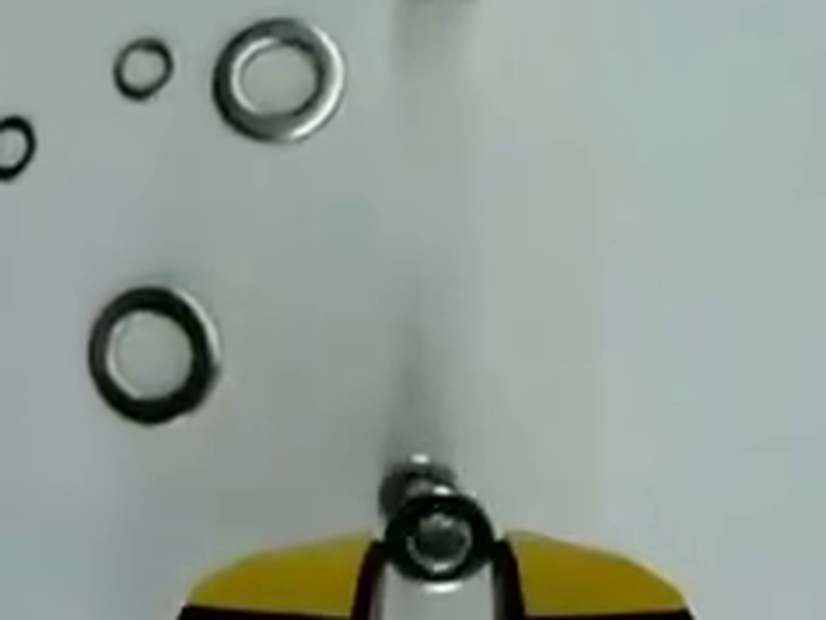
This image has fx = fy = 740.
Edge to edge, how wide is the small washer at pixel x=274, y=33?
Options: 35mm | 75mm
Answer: 35mm
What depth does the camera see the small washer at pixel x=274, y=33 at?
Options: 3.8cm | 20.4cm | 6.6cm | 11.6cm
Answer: 20.4cm
